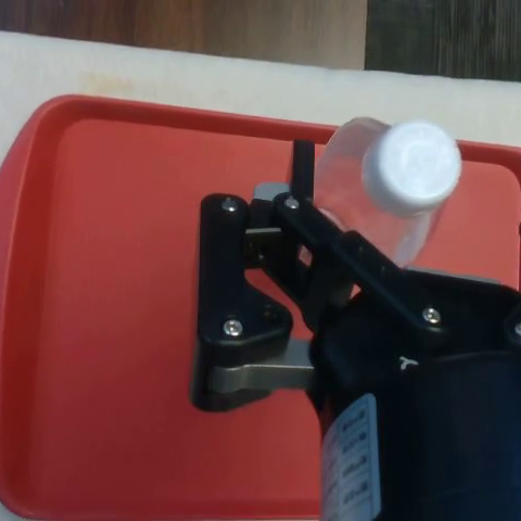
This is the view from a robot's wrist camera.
Query: Width across the cap, please. Answer in mm.
Result: 36 mm.
Query: Okay, the cap versus the tray: which one's closer to the camera?
Result: The cap.
